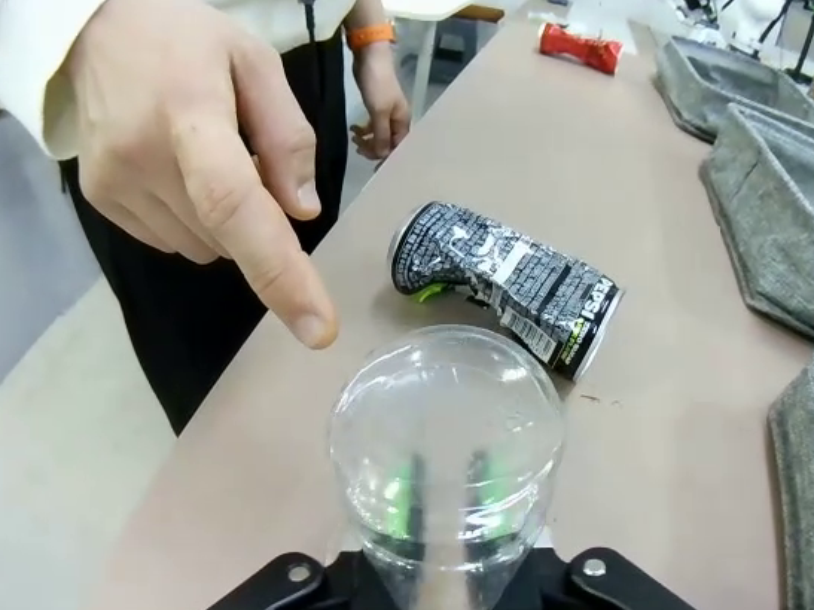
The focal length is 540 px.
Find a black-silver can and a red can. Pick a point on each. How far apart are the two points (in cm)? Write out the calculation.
Black-silver can: pixel (508, 277), depth ≈ 24.6 cm
Red can: pixel (579, 48), depth ≈ 68.0 cm
Difference across the image ≈ 45.8 cm
Depth difference = 68.0 − 24.6 = 43.4 cm
Total distance = √(difference across the image² + depth difference²) = √(45.8² + 43.4²) = 63.1 cm
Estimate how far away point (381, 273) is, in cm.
30.3
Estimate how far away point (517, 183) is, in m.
0.398
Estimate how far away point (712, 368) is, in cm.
28.4
